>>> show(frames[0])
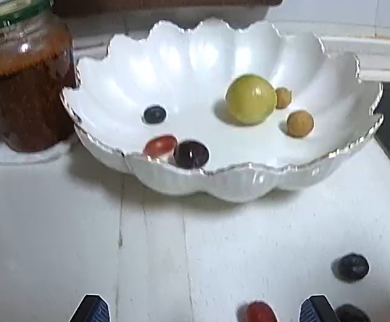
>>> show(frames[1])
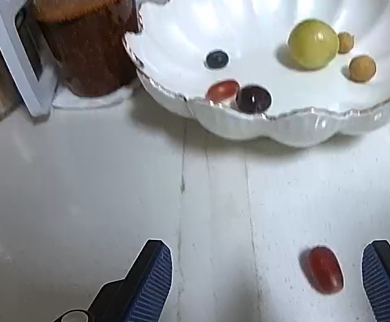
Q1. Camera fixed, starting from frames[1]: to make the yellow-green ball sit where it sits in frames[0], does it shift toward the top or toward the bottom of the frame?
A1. Toward the bottom

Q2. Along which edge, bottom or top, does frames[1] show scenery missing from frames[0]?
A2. Bottom

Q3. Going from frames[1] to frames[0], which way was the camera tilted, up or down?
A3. Up

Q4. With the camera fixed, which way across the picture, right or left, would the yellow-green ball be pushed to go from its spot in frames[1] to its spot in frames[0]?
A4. Left

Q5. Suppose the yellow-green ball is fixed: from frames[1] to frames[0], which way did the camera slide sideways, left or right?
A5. Right

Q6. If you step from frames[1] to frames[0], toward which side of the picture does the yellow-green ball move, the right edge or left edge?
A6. Left edge

